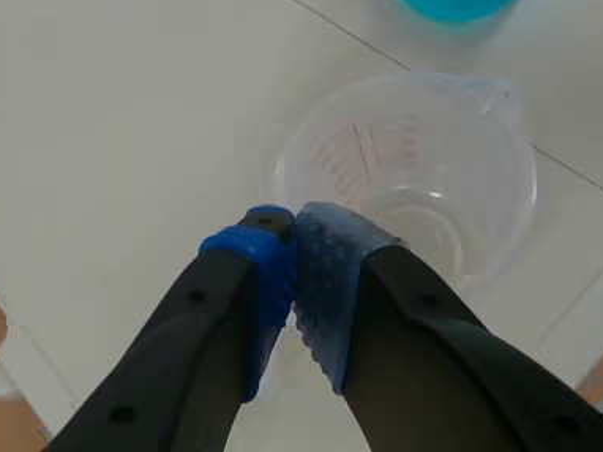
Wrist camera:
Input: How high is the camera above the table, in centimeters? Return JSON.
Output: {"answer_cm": 29.5}
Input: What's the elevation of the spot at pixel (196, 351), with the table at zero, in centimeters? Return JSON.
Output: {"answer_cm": 22.8}
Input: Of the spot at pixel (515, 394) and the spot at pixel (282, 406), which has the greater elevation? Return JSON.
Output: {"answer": "spot at pixel (515, 394)"}
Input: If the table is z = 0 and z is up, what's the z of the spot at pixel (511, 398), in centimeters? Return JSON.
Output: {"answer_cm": 22.8}
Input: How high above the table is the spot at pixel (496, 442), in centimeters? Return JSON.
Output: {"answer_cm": 22.8}
